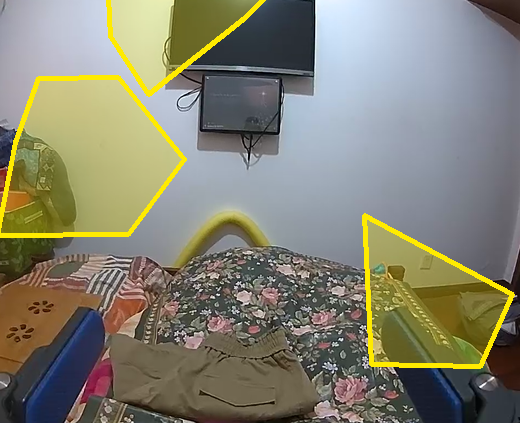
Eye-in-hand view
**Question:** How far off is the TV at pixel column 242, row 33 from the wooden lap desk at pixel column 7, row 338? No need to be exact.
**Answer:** 5 feet

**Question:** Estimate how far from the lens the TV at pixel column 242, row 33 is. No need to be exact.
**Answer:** 5 feet

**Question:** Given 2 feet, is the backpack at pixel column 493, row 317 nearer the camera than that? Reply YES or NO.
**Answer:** NO

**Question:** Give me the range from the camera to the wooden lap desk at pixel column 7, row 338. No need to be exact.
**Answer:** 2 feet

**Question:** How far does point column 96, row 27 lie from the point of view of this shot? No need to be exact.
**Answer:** 5 feet

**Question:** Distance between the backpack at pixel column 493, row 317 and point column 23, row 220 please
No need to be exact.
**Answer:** 8 feet

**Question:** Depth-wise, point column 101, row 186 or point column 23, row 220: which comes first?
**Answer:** point column 23, row 220

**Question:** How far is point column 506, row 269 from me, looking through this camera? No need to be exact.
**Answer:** 7 feet

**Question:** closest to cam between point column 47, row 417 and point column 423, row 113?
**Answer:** point column 47, row 417

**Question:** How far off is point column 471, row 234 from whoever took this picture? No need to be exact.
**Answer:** 6 feet

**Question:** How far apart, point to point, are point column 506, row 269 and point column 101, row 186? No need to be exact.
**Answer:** 9 feet

